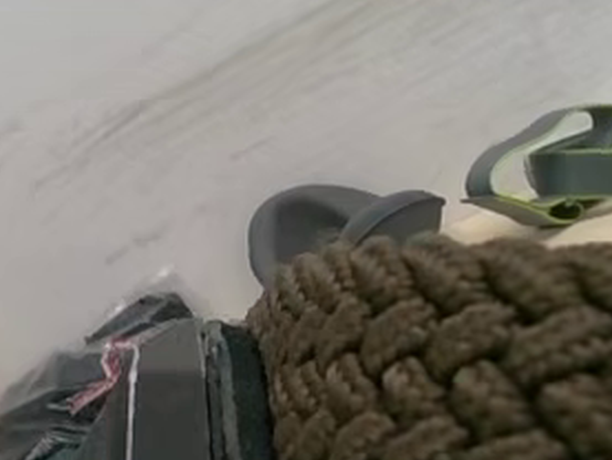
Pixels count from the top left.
Q: Check if the point at [473, 109] is closer to camera than the point at [418, 215].
A: no
Q: The point at [513, 93] nearer to the lens than the point at [401, 228]?
A: no
Q: Depth of the point at [281, 244] from the viewer? In centimeters, please.
A: approx. 73.9 cm
